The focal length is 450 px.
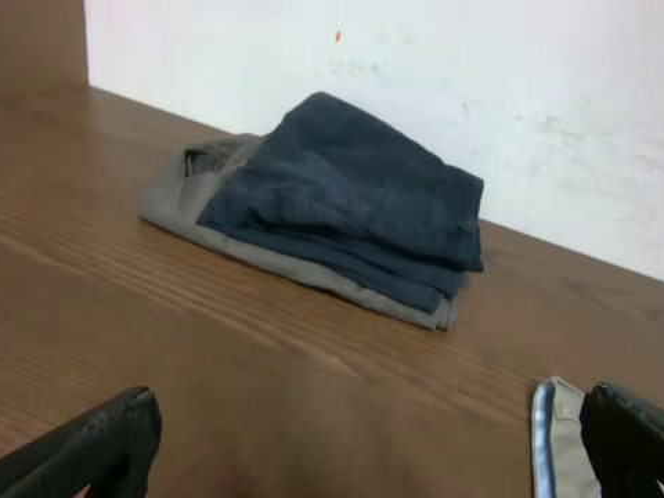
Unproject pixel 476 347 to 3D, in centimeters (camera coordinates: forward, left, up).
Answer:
(37.5, -12.4, -8.5)

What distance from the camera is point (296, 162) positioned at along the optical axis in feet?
1.354

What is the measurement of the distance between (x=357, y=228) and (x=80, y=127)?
39.1cm

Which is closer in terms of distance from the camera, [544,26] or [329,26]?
[544,26]

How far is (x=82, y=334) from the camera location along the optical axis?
1.005ft

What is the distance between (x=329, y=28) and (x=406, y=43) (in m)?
0.094

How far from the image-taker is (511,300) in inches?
17.56

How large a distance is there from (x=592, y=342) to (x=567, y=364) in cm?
5.8

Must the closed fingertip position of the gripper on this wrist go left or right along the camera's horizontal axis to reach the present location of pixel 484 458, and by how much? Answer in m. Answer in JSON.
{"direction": "right", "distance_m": 0.092}

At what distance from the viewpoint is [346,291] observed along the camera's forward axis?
0.378 m

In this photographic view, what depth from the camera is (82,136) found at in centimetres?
54.0

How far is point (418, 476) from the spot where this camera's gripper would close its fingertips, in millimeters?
204

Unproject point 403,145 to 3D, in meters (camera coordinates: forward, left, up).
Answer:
(0.520, -0.084, 0.120)

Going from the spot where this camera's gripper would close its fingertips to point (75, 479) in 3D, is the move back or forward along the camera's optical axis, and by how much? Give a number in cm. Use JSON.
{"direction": "back", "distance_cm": 2.3}

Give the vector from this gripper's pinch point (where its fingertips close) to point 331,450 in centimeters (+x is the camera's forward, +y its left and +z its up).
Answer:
(17.4, 0.8, -8.7)

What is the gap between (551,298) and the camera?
18.41 inches

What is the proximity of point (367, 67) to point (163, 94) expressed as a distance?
0.296m

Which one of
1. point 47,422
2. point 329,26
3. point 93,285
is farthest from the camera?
point 329,26

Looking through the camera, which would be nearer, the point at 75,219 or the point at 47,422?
the point at 47,422

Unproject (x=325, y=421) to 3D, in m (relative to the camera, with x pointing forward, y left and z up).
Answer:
(0.286, 0.003, -0.110)

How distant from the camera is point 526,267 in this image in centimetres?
51.2

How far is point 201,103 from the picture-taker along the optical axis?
636mm

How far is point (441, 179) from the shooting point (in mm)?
499

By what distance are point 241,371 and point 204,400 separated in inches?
1.27

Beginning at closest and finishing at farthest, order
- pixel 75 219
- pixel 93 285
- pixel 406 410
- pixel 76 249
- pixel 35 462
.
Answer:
pixel 35 462 < pixel 406 410 < pixel 93 285 < pixel 76 249 < pixel 75 219

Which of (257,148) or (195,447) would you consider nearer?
(195,447)

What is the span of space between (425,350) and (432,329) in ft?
0.074
